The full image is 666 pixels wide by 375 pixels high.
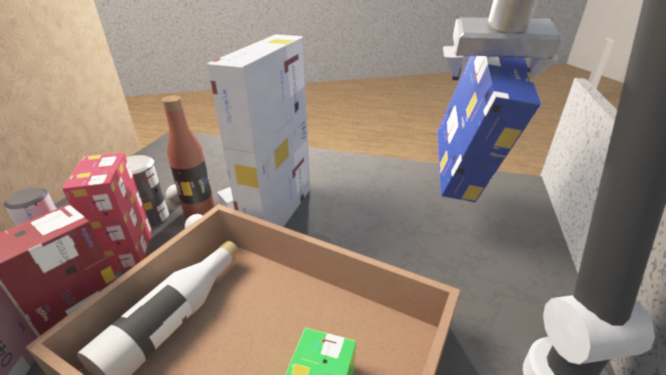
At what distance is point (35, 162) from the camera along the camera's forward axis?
84.6 centimetres

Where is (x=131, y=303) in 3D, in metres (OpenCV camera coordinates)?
(-0.273, 0.157, 0.499)

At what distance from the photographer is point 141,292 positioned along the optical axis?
0.509 metres

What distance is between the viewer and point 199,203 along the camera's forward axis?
0.687m

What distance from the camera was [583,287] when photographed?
1.179ft

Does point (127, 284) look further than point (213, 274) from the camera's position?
No

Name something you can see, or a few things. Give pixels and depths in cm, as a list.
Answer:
- bottle (186, 161): 63.7 cm
- box (111, 207): 53.4 cm

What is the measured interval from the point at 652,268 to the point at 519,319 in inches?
6.68

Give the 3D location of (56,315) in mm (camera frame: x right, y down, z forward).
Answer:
(-339, 156, 451)

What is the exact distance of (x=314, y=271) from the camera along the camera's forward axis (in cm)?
57.0

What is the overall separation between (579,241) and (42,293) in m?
0.760

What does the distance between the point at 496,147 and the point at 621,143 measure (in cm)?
21.0

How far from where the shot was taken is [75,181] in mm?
515

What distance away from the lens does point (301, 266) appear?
1.902 feet

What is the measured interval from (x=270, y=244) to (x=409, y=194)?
0.332 meters

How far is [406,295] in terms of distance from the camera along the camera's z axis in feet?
1.638

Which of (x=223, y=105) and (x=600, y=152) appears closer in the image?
(x=223, y=105)

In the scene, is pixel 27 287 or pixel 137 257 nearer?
pixel 27 287
